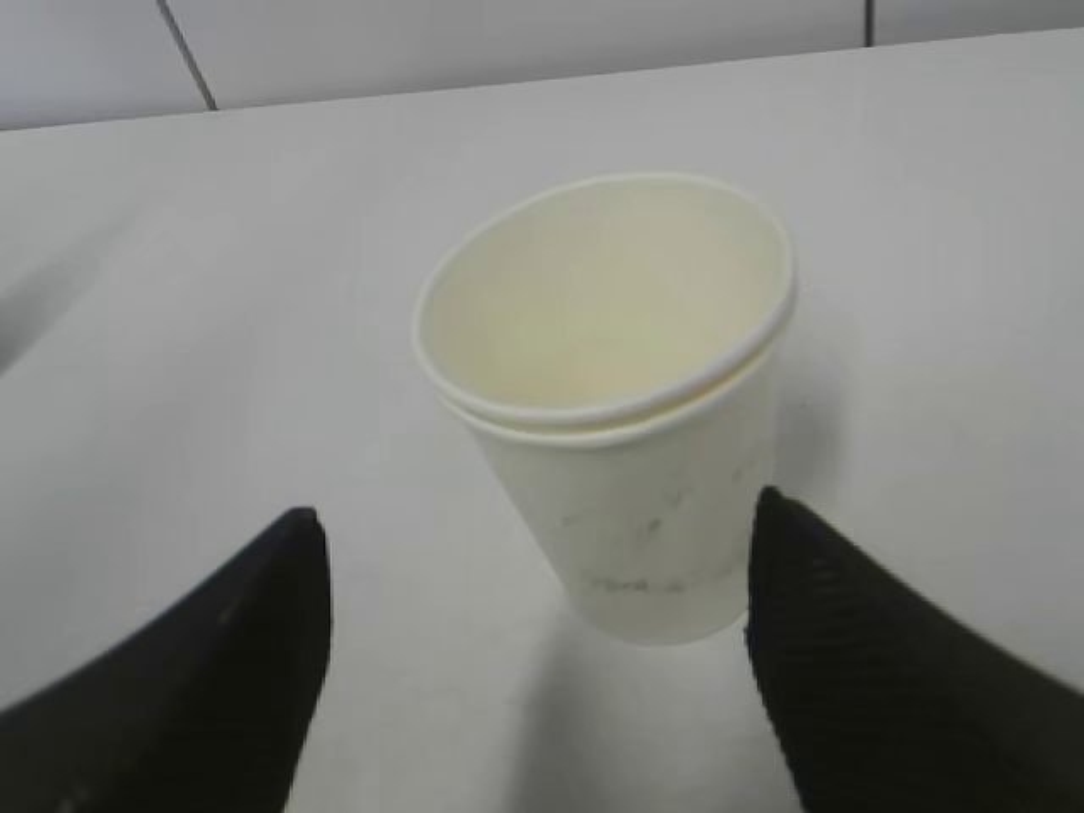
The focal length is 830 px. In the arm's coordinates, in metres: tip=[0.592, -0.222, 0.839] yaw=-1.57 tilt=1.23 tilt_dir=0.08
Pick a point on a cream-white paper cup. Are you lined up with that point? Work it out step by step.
Cream-white paper cup: at (619, 409)
Going straight down, the gripper lands at: (615, 767)
Offset right in the image ≈ 0.014 m
Offset up in the image ≈ 0.022 m
Image right, in the arm's axes = (cos(yaw), sin(yaw)) = (cos(-1.57), sin(-1.57)) = (0.001, -1.000)
Image up, in the arm's axes = (-sin(yaw), cos(yaw)) = (1.000, 0.001)
Move = offset right × image right + offset up × image up = 0.014 × (0.001, -1.000) + 0.022 × (1.000, 0.001) = (0.022, -0.014) m
Target = tip + move = (0.592, -0.222) + (0.022, -0.014) = (0.614, -0.236) m
Distance to move = √(0.022² + (-0.014)²) = 0.026 m
Lined up (within 0.02 m)? 0.026 ≥ 0.02, so no
